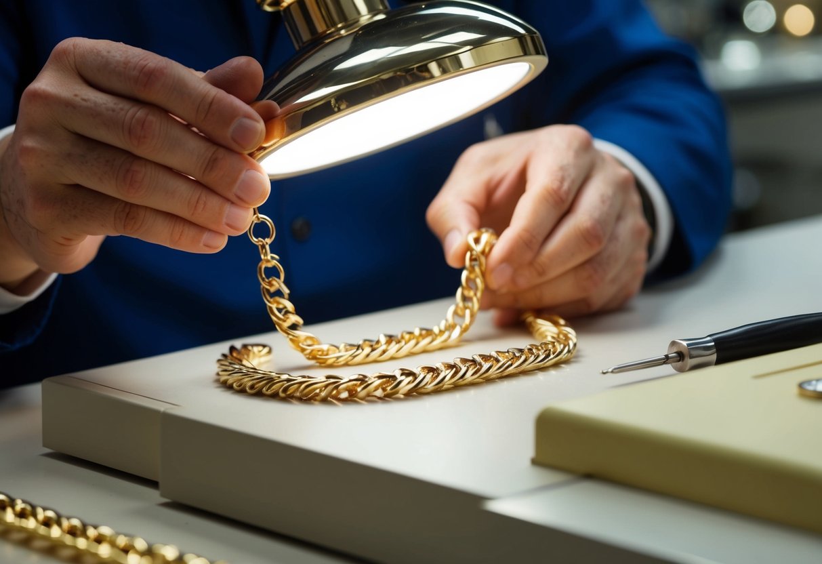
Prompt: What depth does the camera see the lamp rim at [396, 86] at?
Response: Approximately 0.614 m.

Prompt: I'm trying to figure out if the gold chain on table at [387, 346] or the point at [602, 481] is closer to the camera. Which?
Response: The point at [602, 481] is closer.

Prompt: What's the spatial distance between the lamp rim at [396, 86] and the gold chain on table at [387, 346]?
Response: Looks like 0.171 m.

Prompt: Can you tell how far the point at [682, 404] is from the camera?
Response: Approximately 0.589 m.

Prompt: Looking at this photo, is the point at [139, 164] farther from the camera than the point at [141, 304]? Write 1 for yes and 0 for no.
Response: 0

